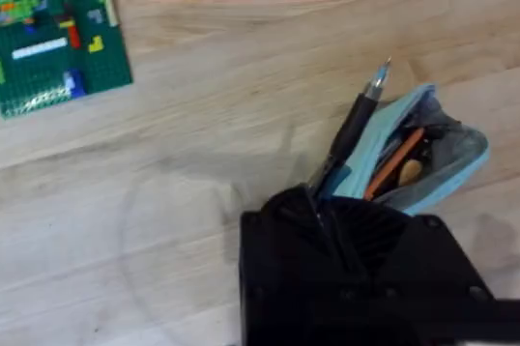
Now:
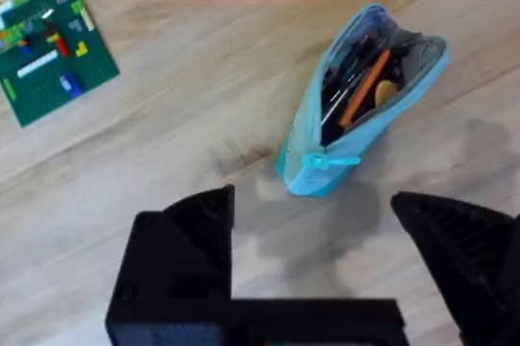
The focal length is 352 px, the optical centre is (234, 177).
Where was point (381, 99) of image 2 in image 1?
[405, 178]
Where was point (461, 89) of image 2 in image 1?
[479, 181]
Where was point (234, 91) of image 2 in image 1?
[255, 132]
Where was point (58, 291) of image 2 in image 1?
[9, 320]
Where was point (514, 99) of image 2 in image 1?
out of view
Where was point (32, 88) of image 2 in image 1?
[26, 75]
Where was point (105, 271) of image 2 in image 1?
[71, 305]
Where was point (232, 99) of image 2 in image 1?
[251, 140]
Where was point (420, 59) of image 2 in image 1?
[455, 148]
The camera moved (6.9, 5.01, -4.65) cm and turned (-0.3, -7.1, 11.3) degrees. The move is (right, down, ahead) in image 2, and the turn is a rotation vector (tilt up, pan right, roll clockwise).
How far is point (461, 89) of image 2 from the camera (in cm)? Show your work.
Match in image 1: (479, 181)
Lens distortion: small
Corrected for the turn = (479, 181) rotated by (0.3, 7.1, -11.3) degrees = (545, 122)
Parallax in x = 545 - 461 = 84 px
Pixels from centre = 545 - 234 = 311 px
Depth = (focal length * move right - pixels from centre * move ahead) / parallax = (352 * 6.9 - 311 * (-4.65)) / 84 = (2428.8 - (-1446.15)) / 84 = 3874.95 / 84 = 46.1 cm
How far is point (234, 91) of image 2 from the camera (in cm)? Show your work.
Match in image 1: (255, 132)
Lens distortion: small
Corrected for the turn = (255, 132) rotated by (0.3, 7.1, -11.3) degrees = (289, 122)
Parallax in x = 289 - 234 = 55 px
Pixels from centre = 289 - 234 = 55 px
Depth = (focal length * move right - pixels from centre * move ahead) / parallax = (352 * 6.9 - 55 * (-4.65)) / 55 = (2428.8 - (-255.75)) / 55 = 2684.55 / 55 = 48.8 cm
